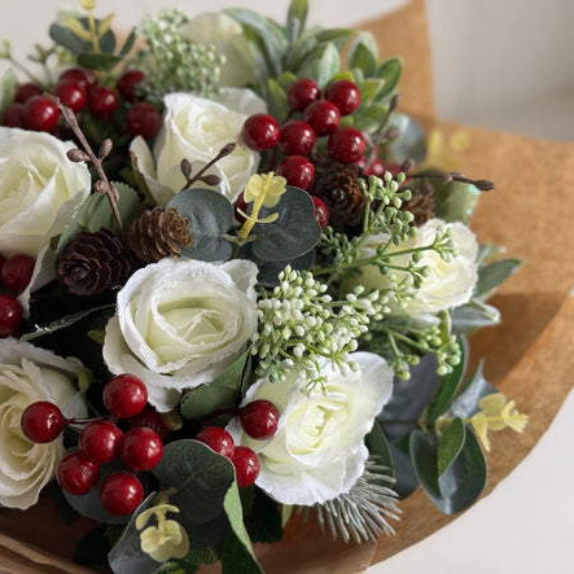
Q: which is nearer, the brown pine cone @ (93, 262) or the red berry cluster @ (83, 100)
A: The brown pine cone is nearer the lens.
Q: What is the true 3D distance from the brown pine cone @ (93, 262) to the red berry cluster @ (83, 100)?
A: Best guess: 10.7 centimetres.
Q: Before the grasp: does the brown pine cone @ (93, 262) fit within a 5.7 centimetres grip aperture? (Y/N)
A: Y
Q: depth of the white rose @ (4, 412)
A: I'd estimate 46.2 centimetres.
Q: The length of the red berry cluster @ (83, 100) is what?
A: 6.7 centimetres, roughly.
